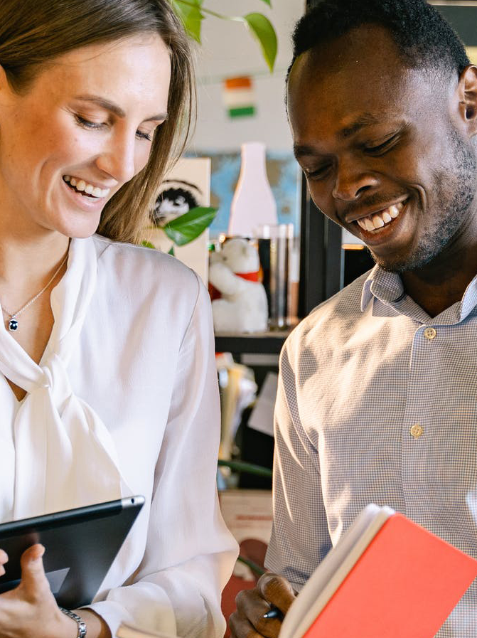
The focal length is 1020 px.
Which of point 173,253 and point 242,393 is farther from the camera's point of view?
point 242,393

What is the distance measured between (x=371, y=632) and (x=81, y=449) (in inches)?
18.1

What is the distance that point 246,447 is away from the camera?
9.60ft

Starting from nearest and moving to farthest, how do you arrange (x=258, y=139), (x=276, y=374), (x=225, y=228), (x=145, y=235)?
(x=145, y=235) < (x=276, y=374) < (x=225, y=228) < (x=258, y=139)

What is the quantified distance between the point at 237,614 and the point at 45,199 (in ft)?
1.94

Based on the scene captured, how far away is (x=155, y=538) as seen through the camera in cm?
135

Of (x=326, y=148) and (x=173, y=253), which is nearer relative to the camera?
(x=326, y=148)

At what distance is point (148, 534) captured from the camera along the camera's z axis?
1359 millimetres

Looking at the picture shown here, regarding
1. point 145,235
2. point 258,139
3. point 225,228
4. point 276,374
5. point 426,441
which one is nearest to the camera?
point 426,441

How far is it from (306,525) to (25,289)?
53 cm

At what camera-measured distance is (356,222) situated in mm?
1383

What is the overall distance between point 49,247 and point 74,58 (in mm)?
255

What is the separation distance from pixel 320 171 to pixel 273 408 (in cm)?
130

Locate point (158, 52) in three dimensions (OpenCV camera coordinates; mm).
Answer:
(-105, -347, 1359)

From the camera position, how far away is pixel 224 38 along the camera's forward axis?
3.94 m

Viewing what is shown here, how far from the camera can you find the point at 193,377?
4.62 ft

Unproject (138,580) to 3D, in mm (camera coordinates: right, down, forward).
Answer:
(-132, 347, 1339)

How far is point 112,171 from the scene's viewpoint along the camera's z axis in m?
1.29

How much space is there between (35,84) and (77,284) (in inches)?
10.2

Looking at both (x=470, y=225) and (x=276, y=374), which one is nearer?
(x=470, y=225)

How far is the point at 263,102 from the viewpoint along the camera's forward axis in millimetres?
4010

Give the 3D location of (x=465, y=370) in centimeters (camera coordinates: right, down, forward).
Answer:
(29, 7, 133)

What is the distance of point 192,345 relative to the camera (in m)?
1.43
